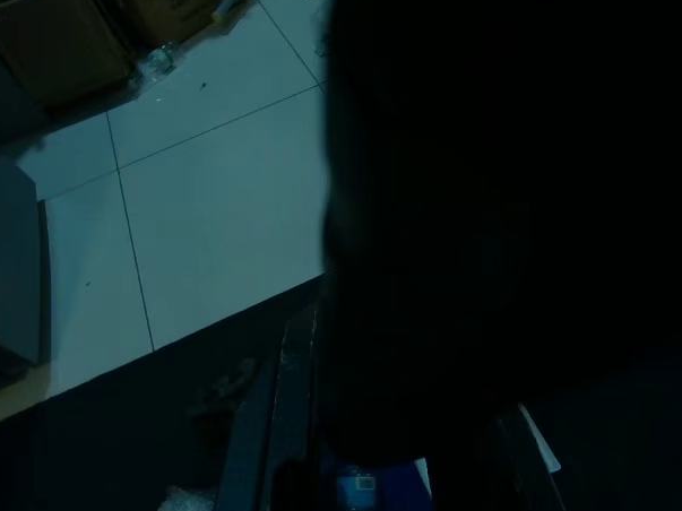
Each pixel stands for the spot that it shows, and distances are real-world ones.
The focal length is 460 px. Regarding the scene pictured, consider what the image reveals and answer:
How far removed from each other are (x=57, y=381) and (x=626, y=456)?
1010 millimetres

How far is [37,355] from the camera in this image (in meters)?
0.922

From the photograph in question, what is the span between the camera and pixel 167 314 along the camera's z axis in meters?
0.965

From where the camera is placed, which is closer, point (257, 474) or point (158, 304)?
point (257, 474)

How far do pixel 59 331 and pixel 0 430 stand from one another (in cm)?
21.0

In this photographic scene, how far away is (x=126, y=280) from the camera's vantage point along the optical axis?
1.037 metres

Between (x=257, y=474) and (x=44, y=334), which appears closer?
(x=257, y=474)

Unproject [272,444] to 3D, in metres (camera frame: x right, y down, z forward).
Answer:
(-0.010, 0.028, 0.067)

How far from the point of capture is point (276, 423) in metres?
0.070

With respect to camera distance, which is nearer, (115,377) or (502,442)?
(502,442)

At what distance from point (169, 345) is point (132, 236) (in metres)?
0.336

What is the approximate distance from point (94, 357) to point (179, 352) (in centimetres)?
19.6

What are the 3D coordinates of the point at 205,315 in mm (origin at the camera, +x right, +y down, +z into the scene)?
(-280, 124, 947)

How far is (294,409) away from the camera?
7.2 centimetres

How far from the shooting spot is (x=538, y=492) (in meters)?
0.069

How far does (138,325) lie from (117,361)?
0.083 meters

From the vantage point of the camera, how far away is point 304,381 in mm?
76

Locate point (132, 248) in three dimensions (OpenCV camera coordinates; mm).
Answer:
(-494, -18, 1086)

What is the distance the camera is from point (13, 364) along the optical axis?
2.879 feet

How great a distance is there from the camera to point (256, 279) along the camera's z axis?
3.181 ft
